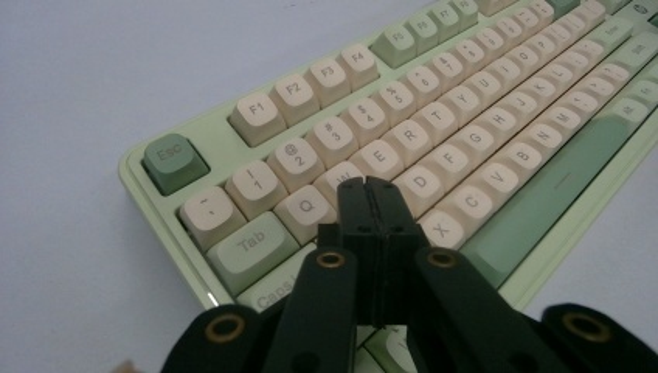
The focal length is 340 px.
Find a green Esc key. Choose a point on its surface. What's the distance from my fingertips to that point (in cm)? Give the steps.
Where the fingertips would meet: at (357, 209), depth ≈ 11.4 cm
Green Esc key: at (174, 159), depth ≈ 12.2 cm
Ahead = object depth − fingertip depth = 12.2 − 11.4 = 0.8 cm
Right of the fingertips ≈ -6.6 cm
Down from the fingertips ≈ -1.7 cm
Distance = √(ahead² + right² + down²) = √(0.8² + (-6.6)² + (-1.7)²) = 6.9 cm
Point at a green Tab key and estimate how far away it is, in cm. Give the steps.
Position in the image: (250, 241)
Opposite edges: (219, 276), (284, 228)
Size in pixels = √((284 − 219)² + (276 − 228)²) = 81 px
True size ≈ 2.6 cm
Distance = focal length × true size / size in pixels = 340 × 2.6 / 81 = 10.9 cm
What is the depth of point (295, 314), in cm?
5.5
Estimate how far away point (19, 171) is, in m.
0.16
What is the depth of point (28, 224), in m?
0.14
